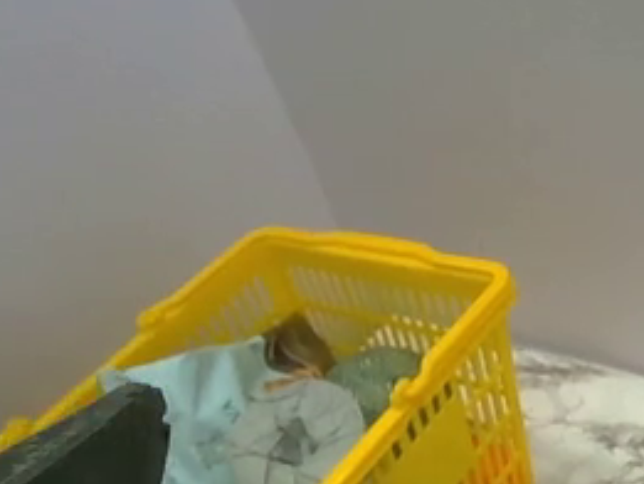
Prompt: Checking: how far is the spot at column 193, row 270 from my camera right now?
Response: 1063 mm

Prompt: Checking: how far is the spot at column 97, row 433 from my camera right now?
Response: 127 mm

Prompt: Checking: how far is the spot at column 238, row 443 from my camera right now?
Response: 707 mm

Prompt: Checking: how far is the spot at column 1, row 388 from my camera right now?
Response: 941 mm

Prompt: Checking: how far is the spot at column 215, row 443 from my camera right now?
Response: 790 mm

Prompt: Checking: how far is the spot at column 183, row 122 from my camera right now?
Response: 1031 mm

